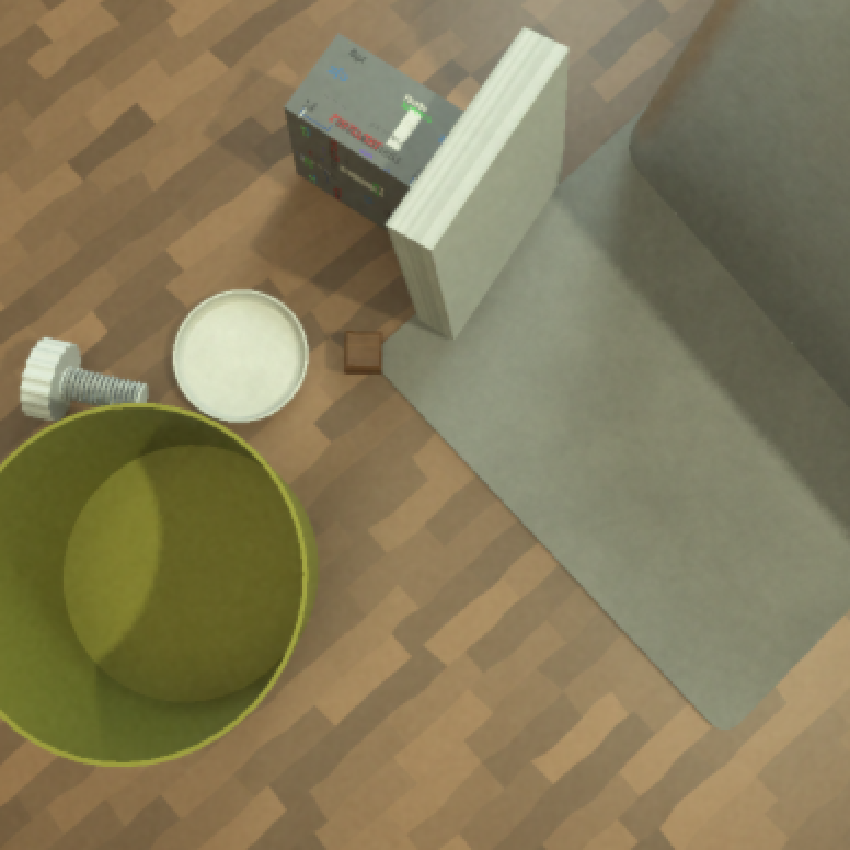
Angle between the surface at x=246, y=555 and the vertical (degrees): 90
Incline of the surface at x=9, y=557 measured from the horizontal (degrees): 89
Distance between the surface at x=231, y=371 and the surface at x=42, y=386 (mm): 89
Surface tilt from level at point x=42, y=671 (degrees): 89
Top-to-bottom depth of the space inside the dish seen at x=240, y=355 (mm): 8
